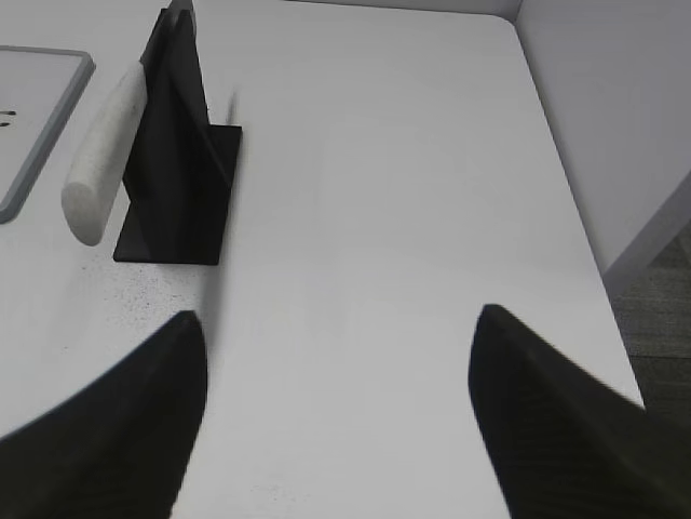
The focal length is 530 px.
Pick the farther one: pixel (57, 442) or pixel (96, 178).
Pixel (96, 178).

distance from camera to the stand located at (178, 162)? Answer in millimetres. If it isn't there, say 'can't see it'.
I'd estimate 388 millimetres.

